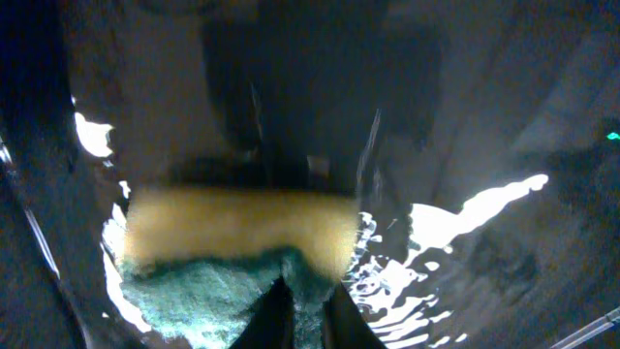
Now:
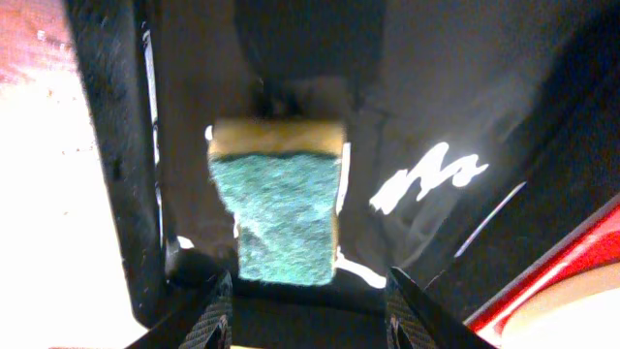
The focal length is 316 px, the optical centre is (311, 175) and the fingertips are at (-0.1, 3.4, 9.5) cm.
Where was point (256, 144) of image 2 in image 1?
[203, 238]
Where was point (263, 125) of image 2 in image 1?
[223, 199]
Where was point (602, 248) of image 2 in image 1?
out of view
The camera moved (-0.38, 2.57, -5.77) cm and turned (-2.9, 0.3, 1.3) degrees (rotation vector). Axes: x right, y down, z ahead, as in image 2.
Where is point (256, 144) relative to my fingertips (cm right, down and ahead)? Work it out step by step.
Same point in image 1: (203, 238)
Lens distortion: small
Without the rotation = (203, 238) rotated by (2.9, -0.3, -1.3) degrees = (203, 224)
Parallax in y = 224 - 144 = 80 px
Pixels from centre = 224 - 175 = 49 px
Depth = (focal length · move down - pixels from centre · move ahead) / parallax = (316 · 2.57 - 49 · (-5.77)) / 80 = (812.12 - (-282.73)) / 80 = 1094.85 / 80 = 13.7 cm
Right of the camera = (x - centre x) · depth / focal length = (256 - 311) · 13.7 / 316 = -2.4 cm
Down from the camera = (y - centre y) · depth / focal length = (144 - 175) · 13.7 / 316 = -1.3 cm
From the fingertips = (right, down, depth) - fingertips = (-2.4, -1.3, 13.7) - (-0.1, 3.4, 9.5) = (-2.3, -4.7, 4.2) cm
Between the fingers? no
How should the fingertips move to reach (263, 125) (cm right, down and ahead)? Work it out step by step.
Same point in image 1: (223, 199)
Lens distortion: small
Without the rotation = (223, 199) rotated by (2.9, -0.3, -1.3) degrees = (222, 185)
Parallax in y = 185 - 125 = 60 px
Pixels from centre = 185 - 175 = 10 px
Depth = (focal length · move down - pixels from centre · move ahead) / parallax = (316 · 2.57 - 10 · (-5.77)) / 60 = (812.12 - (-57.7)) / 60 = 869.82 / 60 = 14.5 cm
Right of the camera = (x - centre x) · depth / focal length = (263 - 311) · 14.5 / 316 = -2.2 cm
Down from the camera = (y - centre y) · depth / focal length = (125 - 175) · 14.5 / 316 = -2.3 cm
From the fingertips = (right, down, depth) - fingertips = (-2.2, -2.3, 14.5) - (-0.1, 3.4, 9.5) = (-2.1, -5.7, 5.0) cm
Between the fingers? no
